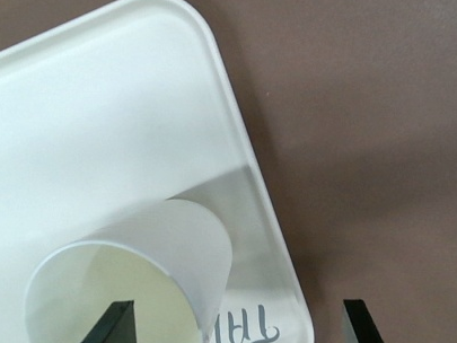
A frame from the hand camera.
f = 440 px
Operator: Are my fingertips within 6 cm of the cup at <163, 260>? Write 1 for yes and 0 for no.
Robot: 1
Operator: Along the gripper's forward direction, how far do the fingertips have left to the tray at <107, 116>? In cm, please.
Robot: 8 cm or so.
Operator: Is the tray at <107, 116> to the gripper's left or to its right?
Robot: I'd say left.
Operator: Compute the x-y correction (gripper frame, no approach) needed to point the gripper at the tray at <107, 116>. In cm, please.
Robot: It's 7 cm left and 7 cm up.
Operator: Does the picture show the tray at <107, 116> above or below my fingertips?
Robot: In the picture, the tray at <107, 116> is above the fingertips.
